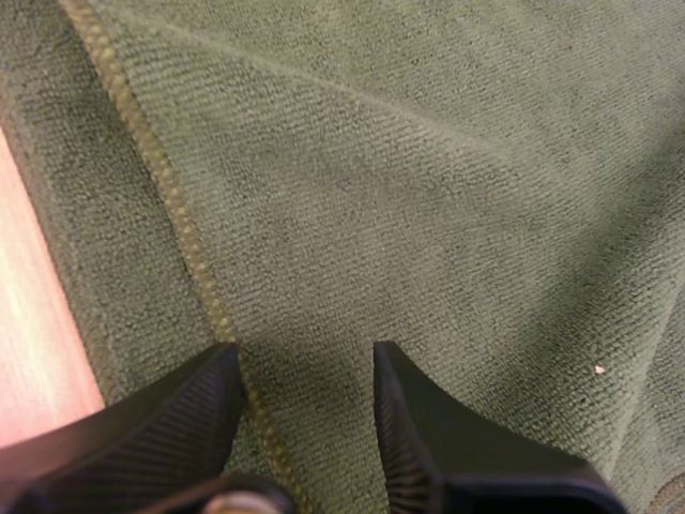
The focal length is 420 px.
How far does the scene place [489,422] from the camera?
70 mm

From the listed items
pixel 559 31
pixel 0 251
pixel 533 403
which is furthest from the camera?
pixel 559 31

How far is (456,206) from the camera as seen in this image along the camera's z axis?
15.4cm

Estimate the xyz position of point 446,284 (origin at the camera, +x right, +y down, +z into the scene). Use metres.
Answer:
(0.034, 0.011, 0.149)

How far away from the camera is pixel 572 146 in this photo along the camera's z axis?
182mm

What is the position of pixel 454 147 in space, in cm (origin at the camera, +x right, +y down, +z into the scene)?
(3.9, -4.0, 15.6)

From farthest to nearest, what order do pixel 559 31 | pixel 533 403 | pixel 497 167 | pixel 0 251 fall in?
pixel 559 31
pixel 497 167
pixel 533 403
pixel 0 251

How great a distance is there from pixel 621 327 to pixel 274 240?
124mm

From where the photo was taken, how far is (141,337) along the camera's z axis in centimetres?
11.5

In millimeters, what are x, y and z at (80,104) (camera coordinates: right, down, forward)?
(-77, -43, 119)

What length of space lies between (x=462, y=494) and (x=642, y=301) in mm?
136

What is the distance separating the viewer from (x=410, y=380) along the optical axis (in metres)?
0.087

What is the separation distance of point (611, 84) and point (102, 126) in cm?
21.6

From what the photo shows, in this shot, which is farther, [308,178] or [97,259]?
[308,178]

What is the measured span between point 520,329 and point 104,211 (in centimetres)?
14.4

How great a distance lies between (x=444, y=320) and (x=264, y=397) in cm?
6.5

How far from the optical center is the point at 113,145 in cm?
12.1

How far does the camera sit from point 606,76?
19.7cm

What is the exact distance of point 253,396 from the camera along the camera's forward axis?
12.2cm

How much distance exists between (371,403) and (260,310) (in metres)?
0.047

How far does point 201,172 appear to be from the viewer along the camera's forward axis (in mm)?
125

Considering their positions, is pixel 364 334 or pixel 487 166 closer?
pixel 364 334
